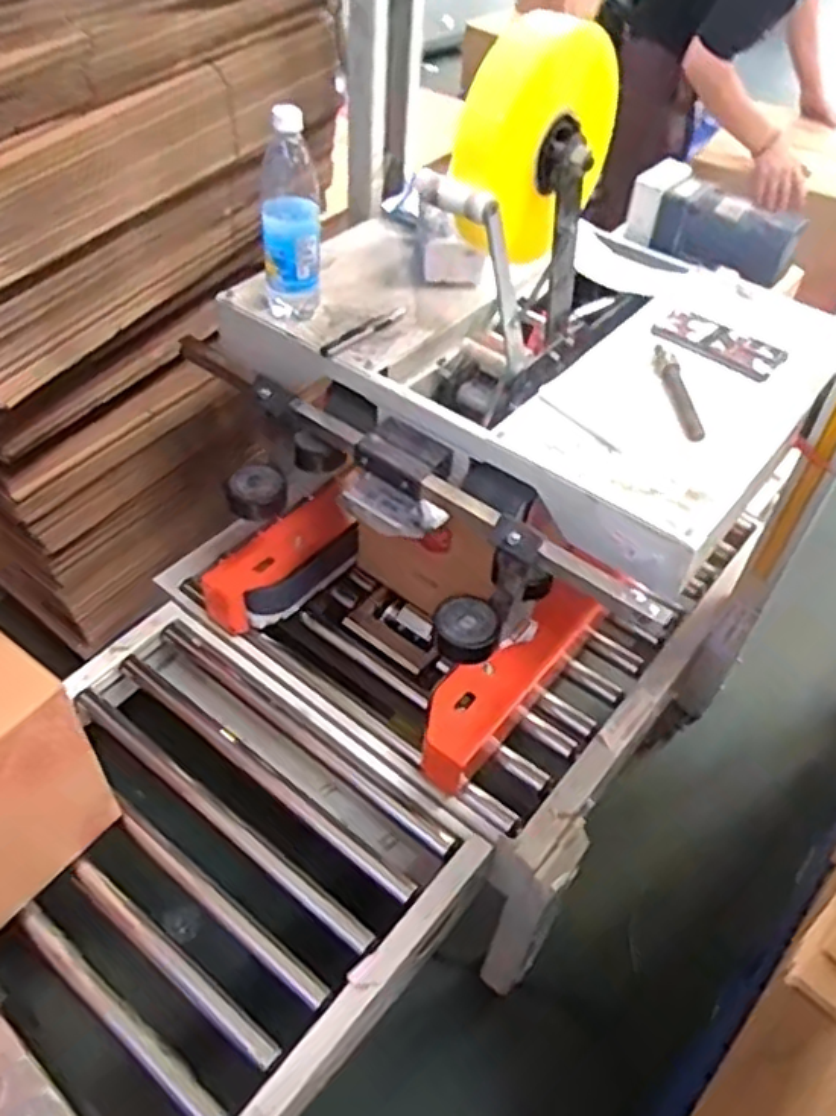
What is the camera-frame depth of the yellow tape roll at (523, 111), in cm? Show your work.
Edges: (591, 22), (511, 264)
Actual size across the line of sight: about 26.1 cm
Size in pixels = sqrt((591 - 511)^2 + (264 - 22)^2) = 255 px
Focal length: about 850 px
Distance from the camera = focal length * actual size / size in pixels = 850 * 26.1 / 255 = 87.0 cm
